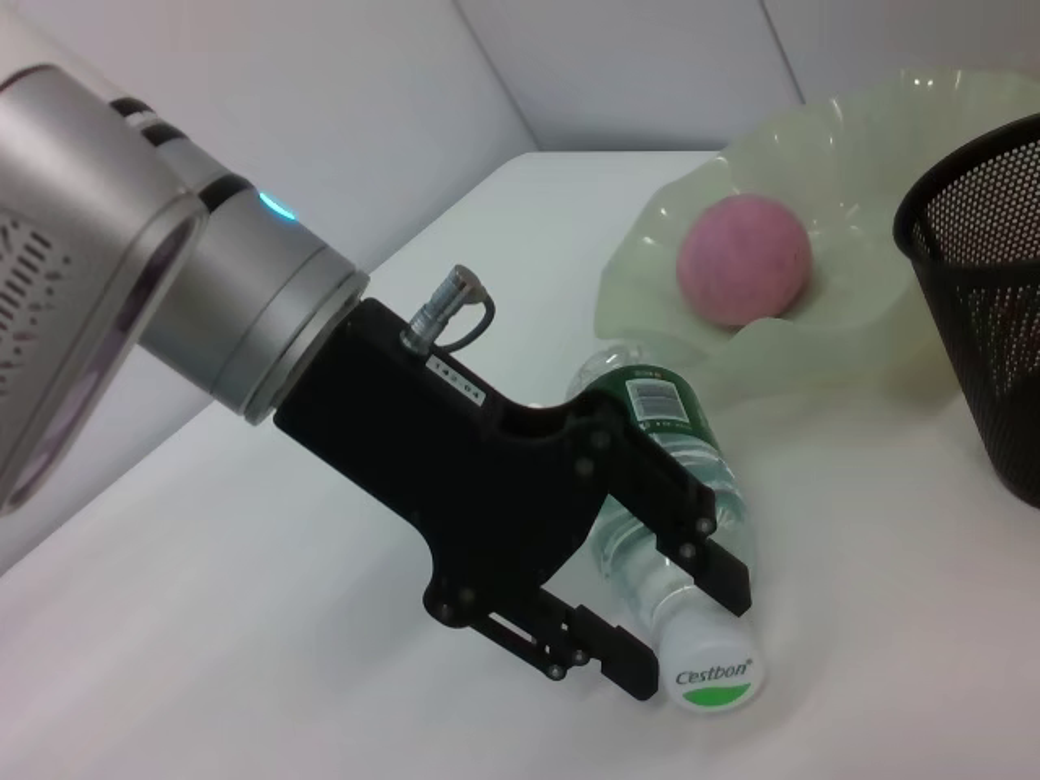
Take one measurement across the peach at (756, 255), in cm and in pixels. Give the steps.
Physical size ≈ 6.6 cm
Edges: (678, 280), (808, 239)
Size in the image = √((808 - 678)² + (280 - 239)²) = 136 px
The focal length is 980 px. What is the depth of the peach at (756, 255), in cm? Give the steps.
Depth = focal length · physical size / size in the image = 980 · 6.6 / 136 = 47.6 cm
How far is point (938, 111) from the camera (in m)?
0.48
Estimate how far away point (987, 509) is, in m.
0.34
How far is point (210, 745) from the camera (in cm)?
47.6
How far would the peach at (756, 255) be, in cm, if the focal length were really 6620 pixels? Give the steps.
Depth = focal length · physical size / size in the image = 6620 · 6.6 / 136 = 321.3 cm
